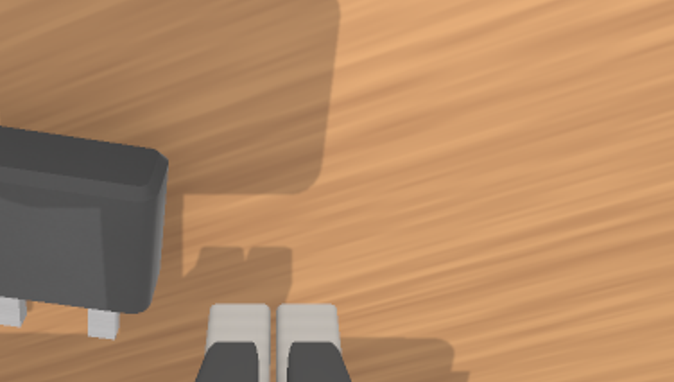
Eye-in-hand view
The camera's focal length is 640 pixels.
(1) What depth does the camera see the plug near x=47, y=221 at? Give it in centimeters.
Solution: 12.1
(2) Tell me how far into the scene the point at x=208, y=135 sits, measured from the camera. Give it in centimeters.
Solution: 13.2
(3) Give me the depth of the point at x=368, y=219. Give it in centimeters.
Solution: 14.7
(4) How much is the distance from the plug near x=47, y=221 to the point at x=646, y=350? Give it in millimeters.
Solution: 148
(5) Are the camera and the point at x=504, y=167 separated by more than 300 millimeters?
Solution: No.
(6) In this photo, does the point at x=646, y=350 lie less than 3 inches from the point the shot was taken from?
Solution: No.
